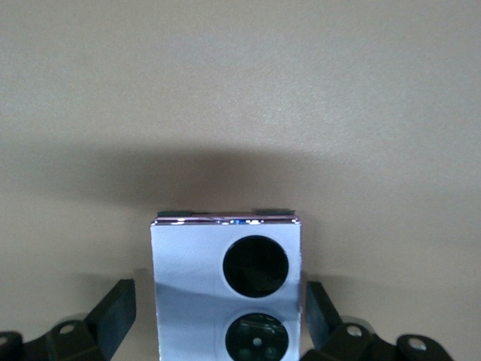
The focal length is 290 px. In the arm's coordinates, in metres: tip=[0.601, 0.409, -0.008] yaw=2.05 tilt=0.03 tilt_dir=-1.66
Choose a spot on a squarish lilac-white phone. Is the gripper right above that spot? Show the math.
Squarish lilac-white phone: at (225, 293)
Going straight down, the gripper lands at: (223, 287)
Error right in the picture ≈ 0.003 m
Error up in the picture ≈ 0.006 m (as if seen from straight overhead; perspective puts the point's pixel below the landing spot)
Picture right, in the arm's axes = (cos(yaw), sin(yaw)) = (cos(2.05), sin(2.05)) = (-0.461, 0.887)
Picture up, in the arm's axes = (-sin(yaw), cos(yaw)) = (-0.887, -0.461)
Move = error right × picture right + error up × picture up = 0.003 × (-0.461, 0.887) + 0.006 × (-0.887, -0.461) = (-0.007, 0.000) m
New position = tip + move = (0.601, 0.409) + (-0.007, 0.000) = (0.594, 0.409) m
Length of the move = √((-0.007)² + 0.000²) = 0.007 m
Lined up (within 0.02 m)? 0.007 < 0.02, so yes
